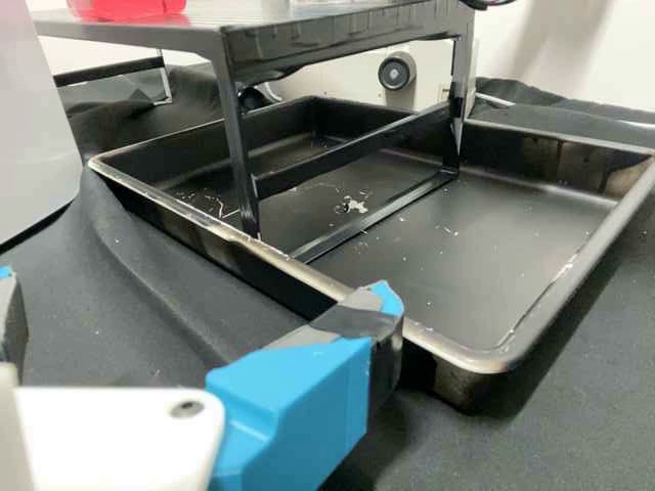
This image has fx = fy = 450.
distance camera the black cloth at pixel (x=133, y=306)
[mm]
284

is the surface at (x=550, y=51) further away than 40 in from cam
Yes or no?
no

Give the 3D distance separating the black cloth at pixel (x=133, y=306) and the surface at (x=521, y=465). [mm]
226

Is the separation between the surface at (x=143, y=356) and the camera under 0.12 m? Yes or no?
no

